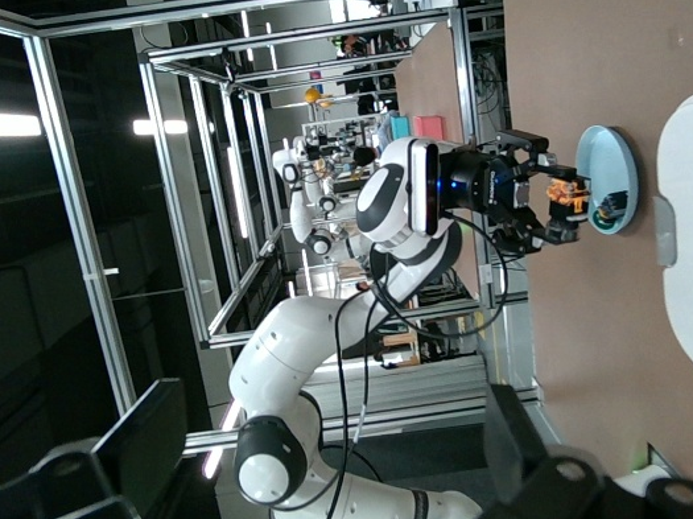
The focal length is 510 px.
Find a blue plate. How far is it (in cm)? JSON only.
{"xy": [602, 161], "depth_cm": 85.0}
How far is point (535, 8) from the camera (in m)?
1.09
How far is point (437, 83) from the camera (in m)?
2.41
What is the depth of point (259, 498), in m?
0.58
